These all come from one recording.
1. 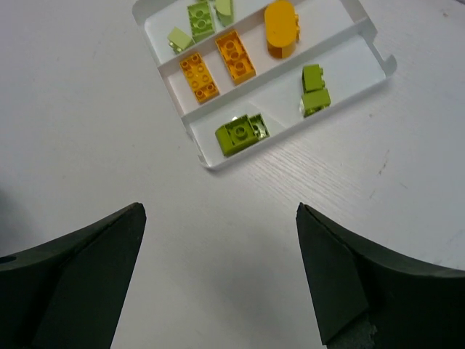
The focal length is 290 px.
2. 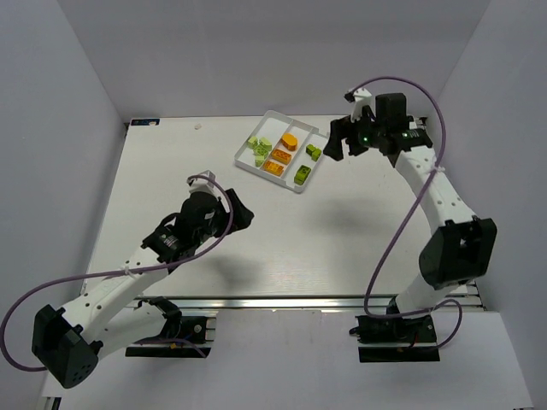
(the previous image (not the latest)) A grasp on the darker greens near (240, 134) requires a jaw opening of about thirty-nine millimetres.
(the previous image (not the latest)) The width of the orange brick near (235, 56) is thirty-two millimetres.
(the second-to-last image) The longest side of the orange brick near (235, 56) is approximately seventy millimetres.
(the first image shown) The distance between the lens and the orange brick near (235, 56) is three hundred eighty-five millimetres.
